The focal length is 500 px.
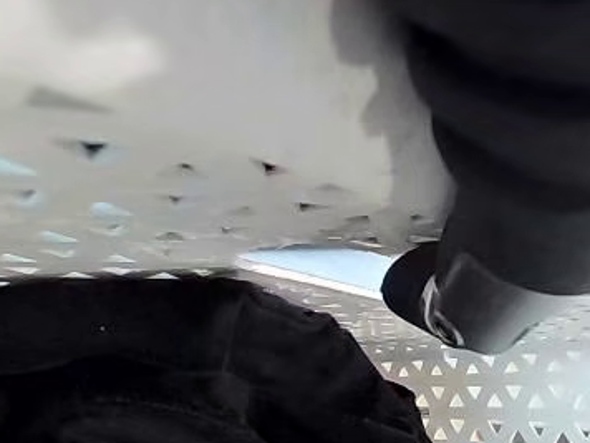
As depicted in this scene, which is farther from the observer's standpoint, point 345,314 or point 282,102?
point 345,314

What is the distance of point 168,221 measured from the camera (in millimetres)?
92

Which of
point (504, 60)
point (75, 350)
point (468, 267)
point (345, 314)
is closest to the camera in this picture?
point (504, 60)

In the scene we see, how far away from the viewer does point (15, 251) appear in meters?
0.105

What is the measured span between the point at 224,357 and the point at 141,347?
0.079 feet

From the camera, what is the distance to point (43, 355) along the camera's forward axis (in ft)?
0.444

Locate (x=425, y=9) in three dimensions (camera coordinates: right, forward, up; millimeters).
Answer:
(14, 52, 22)

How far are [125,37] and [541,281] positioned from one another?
0.064 metres

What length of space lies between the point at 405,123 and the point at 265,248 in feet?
0.179

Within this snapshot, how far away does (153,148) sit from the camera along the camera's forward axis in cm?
6.4

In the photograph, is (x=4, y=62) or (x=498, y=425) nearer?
(x=4, y=62)

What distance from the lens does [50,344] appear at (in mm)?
136

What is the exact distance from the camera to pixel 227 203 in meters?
0.084

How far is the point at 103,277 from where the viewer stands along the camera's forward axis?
5.39 inches

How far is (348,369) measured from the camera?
7.29 inches

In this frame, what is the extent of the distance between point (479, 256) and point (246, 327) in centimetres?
9.3

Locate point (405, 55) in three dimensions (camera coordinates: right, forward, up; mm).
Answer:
(14, 61, 21)

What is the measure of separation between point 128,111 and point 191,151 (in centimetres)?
1.0

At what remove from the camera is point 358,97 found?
63 millimetres

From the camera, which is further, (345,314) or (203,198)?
(345,314)

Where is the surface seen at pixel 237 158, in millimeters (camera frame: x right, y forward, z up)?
(-8, 67, 8)

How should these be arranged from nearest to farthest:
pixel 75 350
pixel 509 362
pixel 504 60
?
pixel 504 60 < pixel 75 350 < pixel 509 362

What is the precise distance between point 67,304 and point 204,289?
0.035 meters
